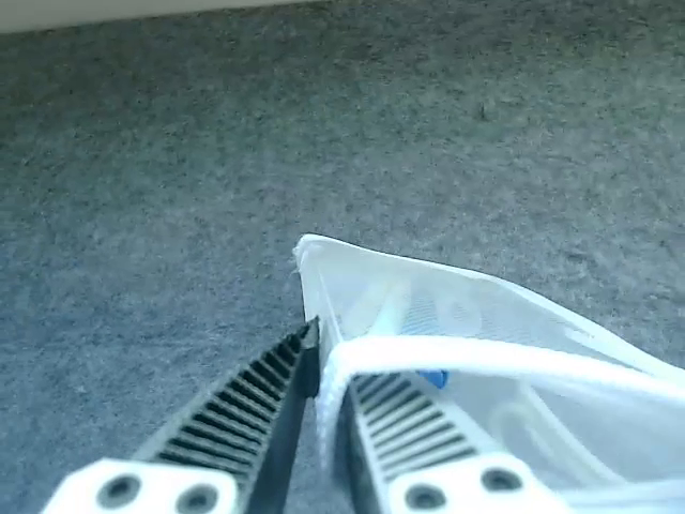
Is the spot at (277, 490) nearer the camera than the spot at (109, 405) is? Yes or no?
Yes.
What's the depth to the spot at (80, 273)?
~35.2 centimeters.
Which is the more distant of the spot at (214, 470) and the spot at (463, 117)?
The spot at (463, 117).
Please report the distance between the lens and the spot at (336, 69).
~39.9 centimeters.
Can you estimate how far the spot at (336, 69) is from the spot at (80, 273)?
~25.3 centimeters.
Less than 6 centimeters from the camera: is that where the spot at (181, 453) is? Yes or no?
No.
